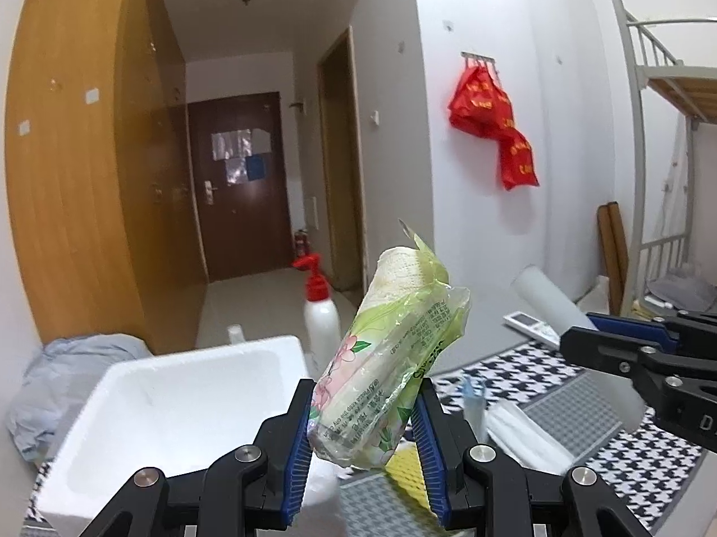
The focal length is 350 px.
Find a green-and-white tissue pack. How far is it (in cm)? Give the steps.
Location: (412, 314)
Edges: (346, 333), (426, 373)
Span in the image = sqrt((426 - 346)^2 + (373 - 333)^2) = 89 px
Actual span: about 2.9 cm
Depth = focal length * actual span / span in the image = 350 * 2.9 / 89 = 11.4 cm
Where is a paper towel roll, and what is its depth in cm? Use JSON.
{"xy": [552, 306], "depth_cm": 16.4}
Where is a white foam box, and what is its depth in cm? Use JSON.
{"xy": [175, 413], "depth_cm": 26.4}
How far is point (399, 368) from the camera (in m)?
0.105
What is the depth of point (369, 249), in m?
2.211
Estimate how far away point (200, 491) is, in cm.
6.7
